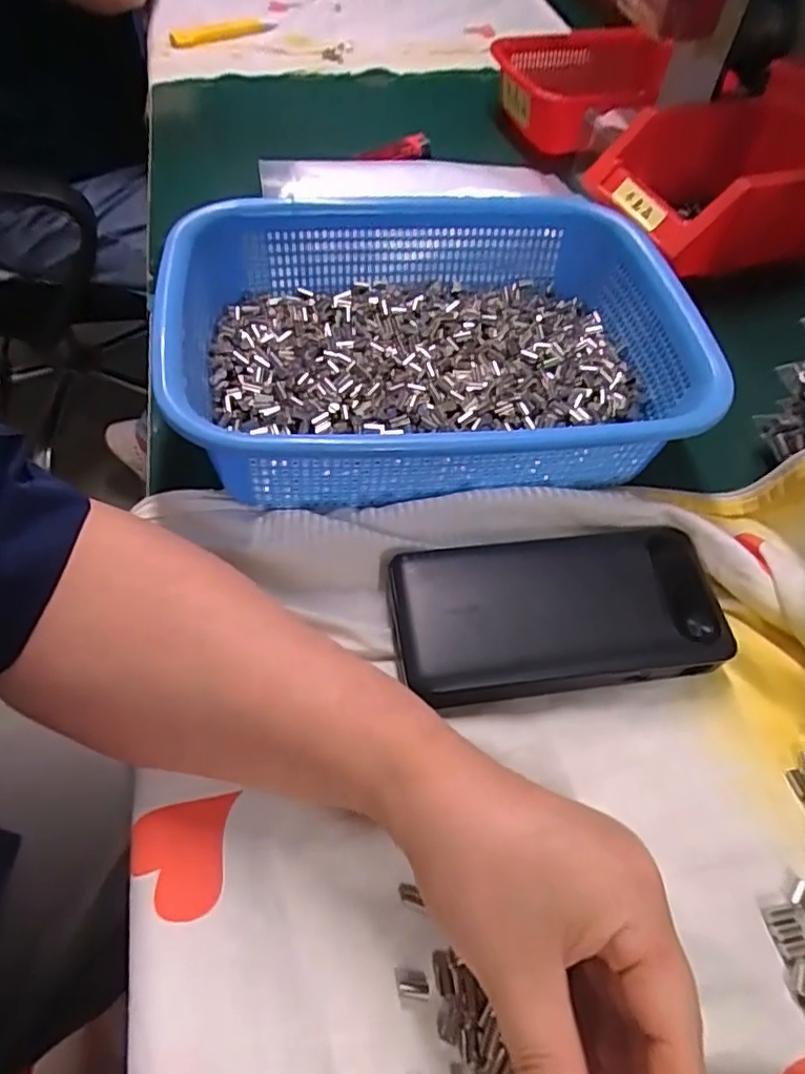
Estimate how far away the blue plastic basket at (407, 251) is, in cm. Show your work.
Endpoints: (151, 377), (732, 370)
True size ≈ 33.6 cm
Size in pixels = √((732 - 151)² + (377 - 370)²) = 581 px
Focal length ≈ 630 px
Distance from the camera = focal length × true size / size in pixels = 630 × 33.6 / 581 = 36.4 cm
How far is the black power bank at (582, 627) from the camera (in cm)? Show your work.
Endpoints: (392, 635), (714, 594)
True size ≈ 15.7 cm
Size in pixels = √((714 - 392)² + (635 - 594)²) = 325 px
Distance from the camera = focal length × true size / size in pixels = 630 × 15.7 / 325 = 30.4 cm
